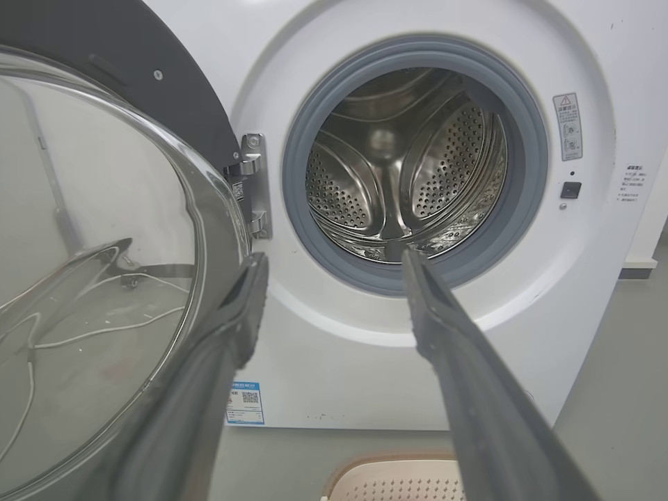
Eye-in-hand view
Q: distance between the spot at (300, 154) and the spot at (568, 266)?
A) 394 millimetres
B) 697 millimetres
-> A)
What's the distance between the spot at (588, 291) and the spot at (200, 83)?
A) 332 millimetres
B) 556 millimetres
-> B)
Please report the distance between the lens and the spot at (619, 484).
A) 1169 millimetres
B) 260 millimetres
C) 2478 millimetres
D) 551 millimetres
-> D)
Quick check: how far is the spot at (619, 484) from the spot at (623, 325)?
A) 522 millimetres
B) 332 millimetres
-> A)
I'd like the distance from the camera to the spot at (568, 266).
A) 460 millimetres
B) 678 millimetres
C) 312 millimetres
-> A)
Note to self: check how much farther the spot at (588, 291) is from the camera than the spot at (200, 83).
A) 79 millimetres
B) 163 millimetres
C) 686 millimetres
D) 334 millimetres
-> B)
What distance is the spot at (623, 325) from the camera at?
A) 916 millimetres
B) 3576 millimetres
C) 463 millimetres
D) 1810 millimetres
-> A)
